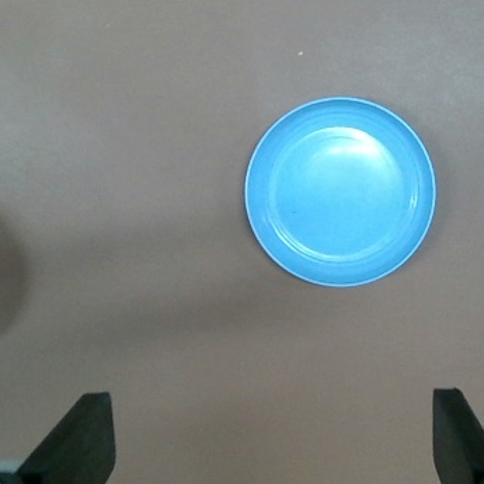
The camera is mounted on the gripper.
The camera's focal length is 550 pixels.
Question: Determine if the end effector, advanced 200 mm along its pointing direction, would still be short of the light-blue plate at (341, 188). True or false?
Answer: true

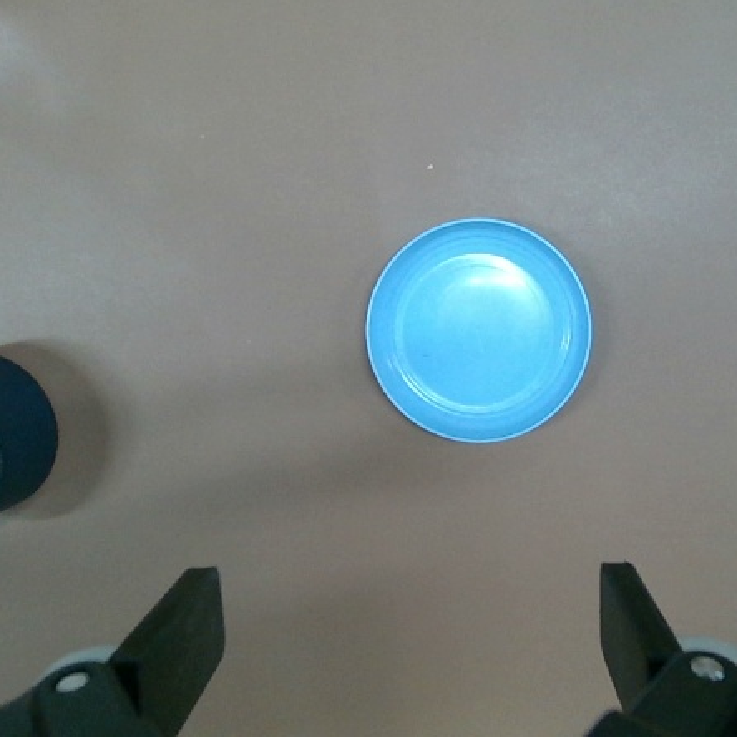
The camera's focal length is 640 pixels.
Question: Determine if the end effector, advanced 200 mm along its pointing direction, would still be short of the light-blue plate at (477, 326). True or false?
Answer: true

